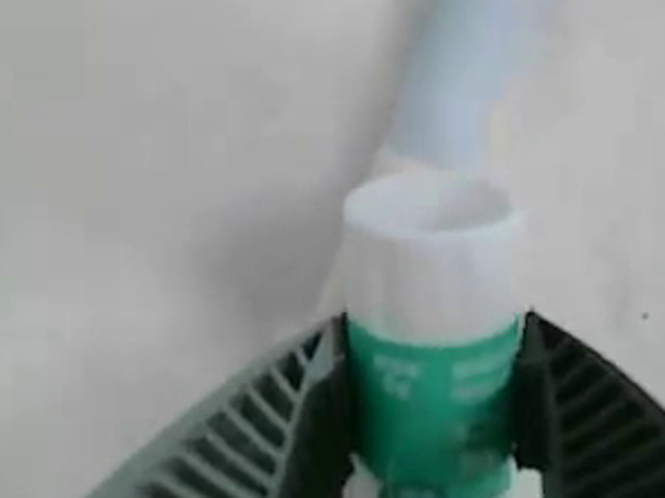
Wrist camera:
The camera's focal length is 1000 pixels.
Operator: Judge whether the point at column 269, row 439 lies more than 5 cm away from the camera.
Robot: yes
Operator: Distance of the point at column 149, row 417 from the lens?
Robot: roughly 16.1 cm
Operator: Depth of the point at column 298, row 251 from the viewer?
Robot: roughly 15.2 cm
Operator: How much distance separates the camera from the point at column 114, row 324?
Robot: roughly 15.7 cm
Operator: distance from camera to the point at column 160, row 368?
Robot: roughly 15.9 cm
